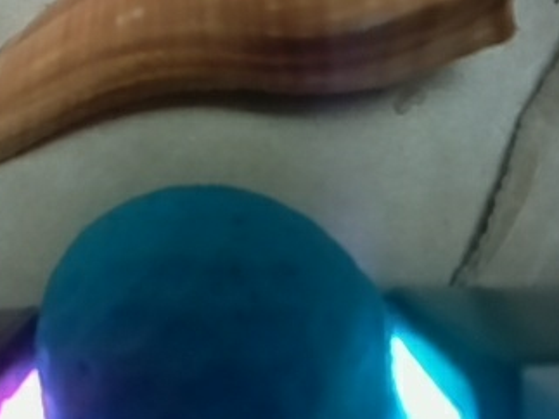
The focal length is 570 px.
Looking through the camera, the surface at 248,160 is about 6.4 cm away.
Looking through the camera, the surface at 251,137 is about 6.3 cm away.
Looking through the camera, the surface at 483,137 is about 6.5 cm away.
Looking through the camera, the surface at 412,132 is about 6.5 cm away.
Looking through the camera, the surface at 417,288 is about 6.8 cm away.
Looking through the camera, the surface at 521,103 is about 6.5 cm away.
